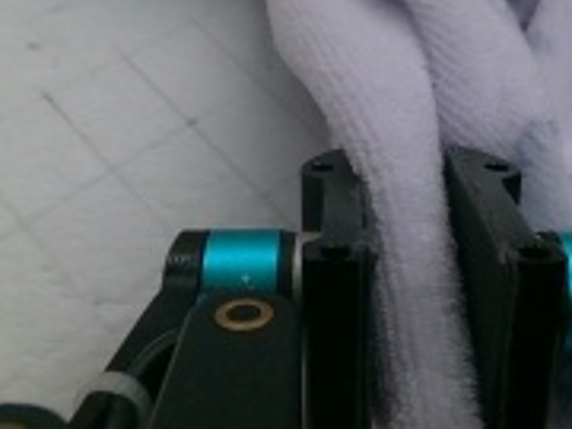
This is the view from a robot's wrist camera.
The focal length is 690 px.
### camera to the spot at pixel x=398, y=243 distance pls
Somewhere near 92 mm.

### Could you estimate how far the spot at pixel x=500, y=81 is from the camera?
Maybe 109 mm.

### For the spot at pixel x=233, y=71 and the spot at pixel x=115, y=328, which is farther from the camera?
The spot at pixel x=233, y=71 is further.

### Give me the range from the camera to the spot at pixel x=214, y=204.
Its depth is about 139 mm.

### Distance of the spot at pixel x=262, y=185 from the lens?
That's 143 mm.

